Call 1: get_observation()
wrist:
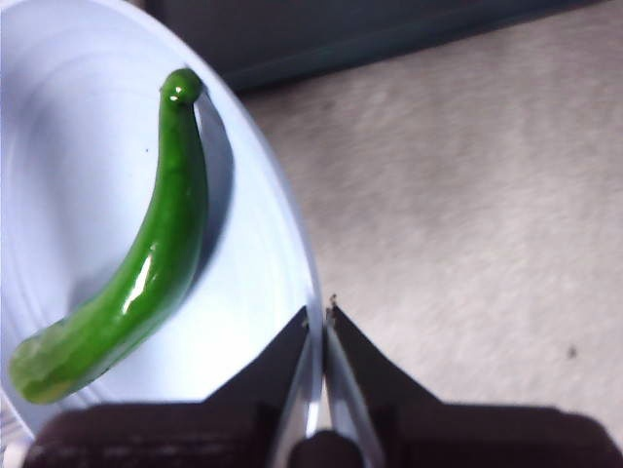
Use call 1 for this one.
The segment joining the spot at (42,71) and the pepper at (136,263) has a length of 8cm.
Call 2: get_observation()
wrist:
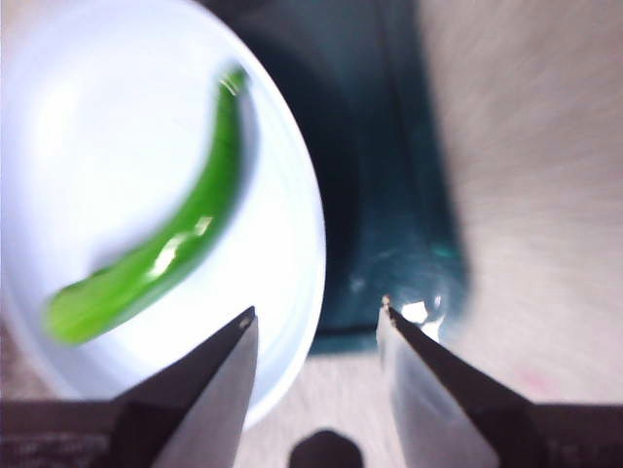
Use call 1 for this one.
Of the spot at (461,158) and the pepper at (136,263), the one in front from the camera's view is the pepper at (136,263).
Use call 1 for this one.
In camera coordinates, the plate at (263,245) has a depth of 15cm.
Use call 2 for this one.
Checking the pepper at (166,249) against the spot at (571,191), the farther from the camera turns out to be the pepper at (166,249).
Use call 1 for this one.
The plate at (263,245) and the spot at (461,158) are 11cm apart.
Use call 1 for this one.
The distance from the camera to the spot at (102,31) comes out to 15cm.
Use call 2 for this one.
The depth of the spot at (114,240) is 23cm.
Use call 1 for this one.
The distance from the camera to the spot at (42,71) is 16cm.
